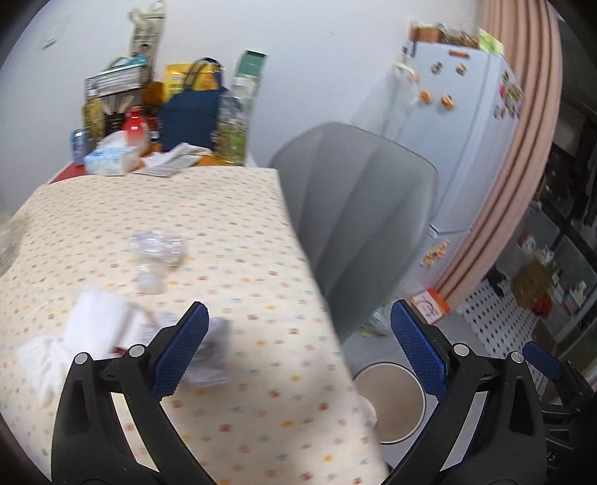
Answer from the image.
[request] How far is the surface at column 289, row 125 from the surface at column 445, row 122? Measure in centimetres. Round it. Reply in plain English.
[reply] Just about 70 cm.
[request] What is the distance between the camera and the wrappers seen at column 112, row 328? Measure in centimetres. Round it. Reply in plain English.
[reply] Close to 13 cm.
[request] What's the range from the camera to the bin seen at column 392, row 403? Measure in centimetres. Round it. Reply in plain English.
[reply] 54 cm, roughly.
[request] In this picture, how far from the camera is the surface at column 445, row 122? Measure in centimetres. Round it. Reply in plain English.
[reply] The depth is 73 cm.
